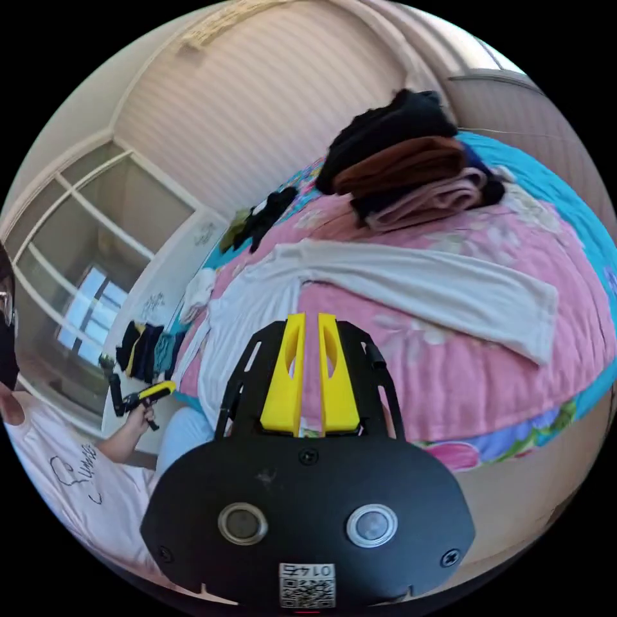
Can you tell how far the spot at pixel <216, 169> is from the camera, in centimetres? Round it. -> 139 centimetres.
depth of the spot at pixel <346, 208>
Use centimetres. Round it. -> 56 centimetres.
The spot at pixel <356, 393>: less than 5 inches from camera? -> Yes.
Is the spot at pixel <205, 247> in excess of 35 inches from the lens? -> Yes.
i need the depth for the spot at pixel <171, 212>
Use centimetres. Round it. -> 153 centimetres.
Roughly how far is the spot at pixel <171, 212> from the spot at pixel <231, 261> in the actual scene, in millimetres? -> 1434 millimetres.
